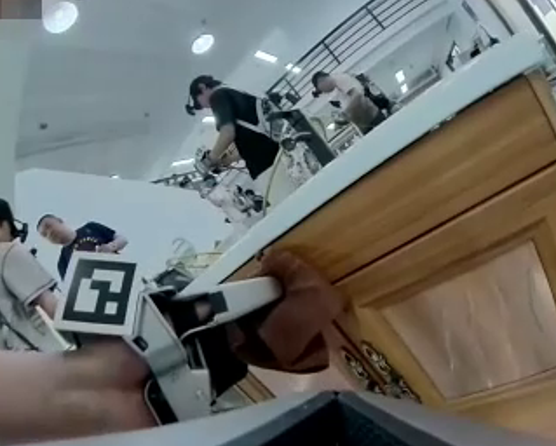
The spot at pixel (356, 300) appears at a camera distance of 0.261 m.
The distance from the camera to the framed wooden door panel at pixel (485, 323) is 0.202 m.
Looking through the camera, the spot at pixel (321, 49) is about 5.593 m away.
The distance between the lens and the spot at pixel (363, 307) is 0.261 m.
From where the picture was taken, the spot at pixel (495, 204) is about 0.168 m away.
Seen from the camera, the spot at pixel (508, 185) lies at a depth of 0.161 m.
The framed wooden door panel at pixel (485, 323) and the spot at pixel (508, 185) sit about 0.146 m from each other.
